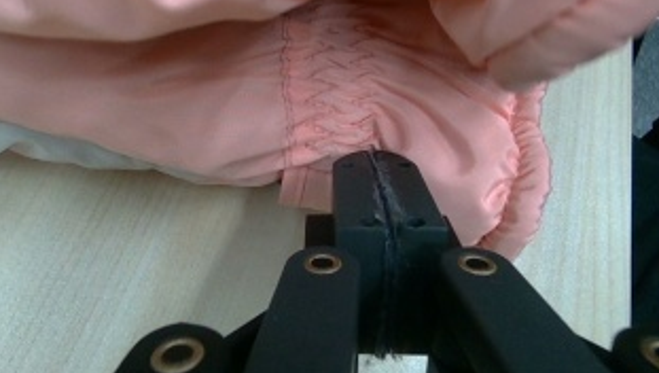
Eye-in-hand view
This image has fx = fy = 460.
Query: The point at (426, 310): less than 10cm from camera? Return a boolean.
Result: true
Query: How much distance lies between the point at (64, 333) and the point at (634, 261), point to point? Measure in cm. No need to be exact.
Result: 26cm
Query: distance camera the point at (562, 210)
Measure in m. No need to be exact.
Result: 0.15m
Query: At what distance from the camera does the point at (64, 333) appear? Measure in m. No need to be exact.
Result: 0.11m
